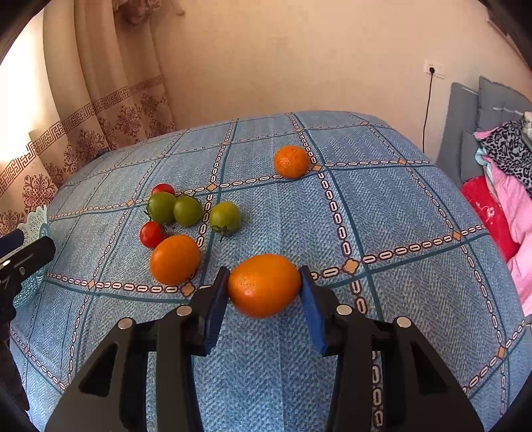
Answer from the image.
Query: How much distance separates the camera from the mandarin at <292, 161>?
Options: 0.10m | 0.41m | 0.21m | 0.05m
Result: 0.21m
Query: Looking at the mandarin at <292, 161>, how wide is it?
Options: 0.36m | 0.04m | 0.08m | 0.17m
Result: 0.04m
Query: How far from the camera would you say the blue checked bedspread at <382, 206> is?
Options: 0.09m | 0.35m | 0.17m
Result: 0.17m
